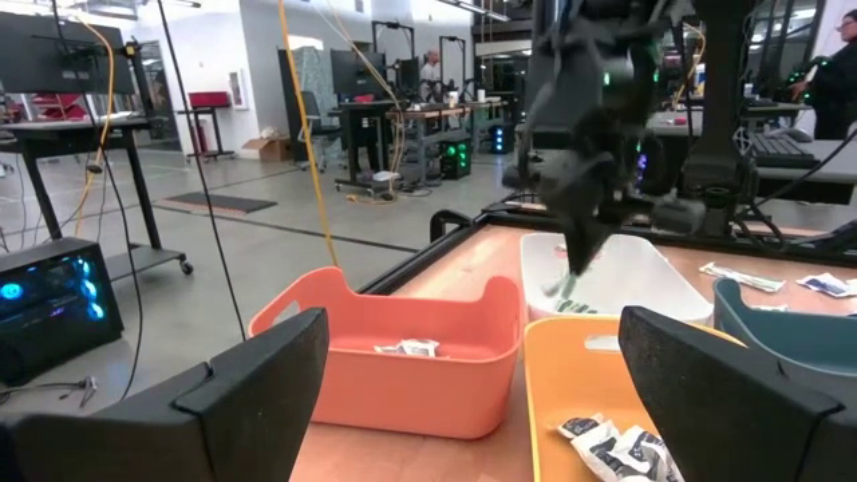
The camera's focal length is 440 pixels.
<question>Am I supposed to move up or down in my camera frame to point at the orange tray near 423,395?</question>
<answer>down</answer>
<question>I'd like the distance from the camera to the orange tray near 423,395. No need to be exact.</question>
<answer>about 284 mm</answer>
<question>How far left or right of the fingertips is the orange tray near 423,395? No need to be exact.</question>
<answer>left by 16 mm</answer>
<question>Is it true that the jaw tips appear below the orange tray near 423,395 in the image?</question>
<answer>no</answer>
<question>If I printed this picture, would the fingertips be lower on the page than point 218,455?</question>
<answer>no</answer>
